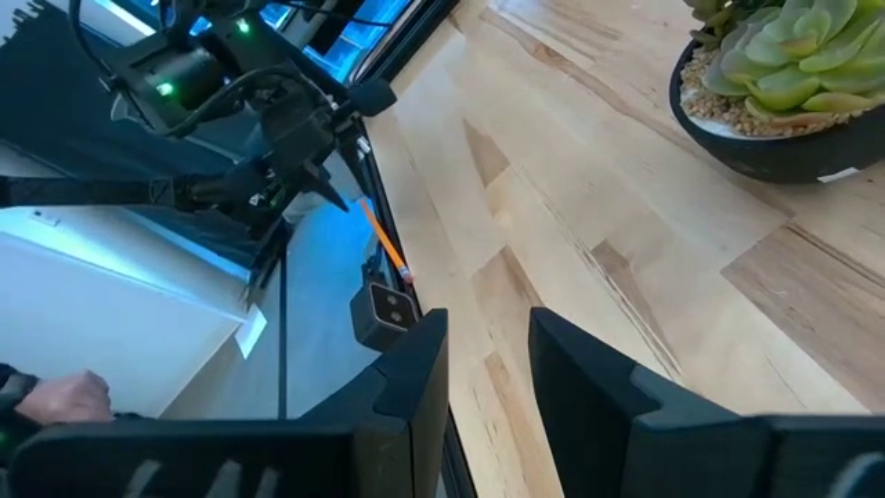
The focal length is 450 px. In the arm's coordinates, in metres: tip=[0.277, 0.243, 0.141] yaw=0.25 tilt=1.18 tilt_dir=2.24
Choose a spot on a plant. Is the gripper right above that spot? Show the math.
Plant: at (799, 57)
Where the gripper would land: (718, 440)
Gap right in the picture ≈ 0.091 m
Gap up in the picture ≈ 0.105 m
Picture right, in the arm's axes = (cos(yaw), sin(yaw)) = (cos(0.25), sin(0.25)) = (0.969, 0.247)
Picture up, in the arm's axes = (-sin(yaw), cos(yaw)) = (-0.247, 0.969)
Move = gap right × picture right + gap up × picture up = 0.091 × (0.969, 0.247) + 0.105 × (-0.247, 0.969) = (0.062, 0.124) m
Target = tip + move = (0.277, 0.243) + (0.062, 0.124) = (0.339, 0.367) m
Distance to move = √(0.062² + 0.124²) = 0.139 m
Lined up (within 0.02 m)? 0.139 ≥ 0.02, so no
